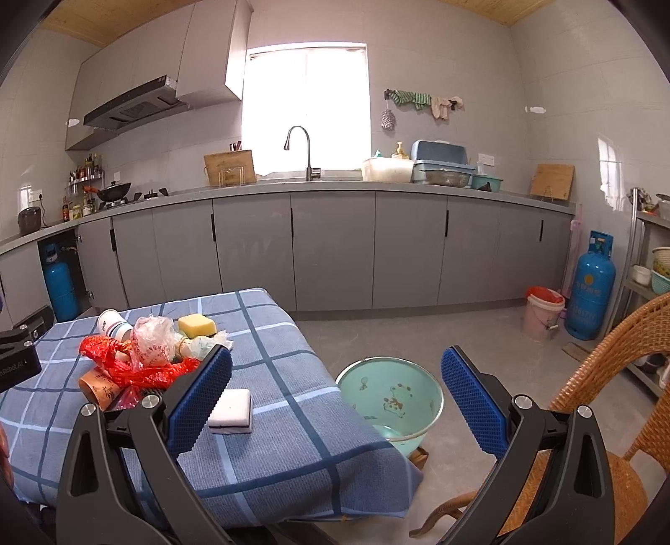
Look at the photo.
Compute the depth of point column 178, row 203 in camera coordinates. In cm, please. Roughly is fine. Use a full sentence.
From where the picture was taken, point column 178, row 203 is about 120 cm away.
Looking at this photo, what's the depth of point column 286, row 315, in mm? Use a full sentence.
The range from the camera to point column 286, row 315 is 551 mm.
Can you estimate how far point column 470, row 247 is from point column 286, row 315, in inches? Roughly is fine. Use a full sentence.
The direct distance between point column 286, row 315 and point column 470, row 247 works out to 48 in.
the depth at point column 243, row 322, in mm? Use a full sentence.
The z-distance from the camera to point column 243, row 322 is 509 mm.
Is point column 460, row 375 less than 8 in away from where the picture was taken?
yep
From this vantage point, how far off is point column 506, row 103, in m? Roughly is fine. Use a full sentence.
The distance from the camera to point column 506, row 103 is 1.54 m.
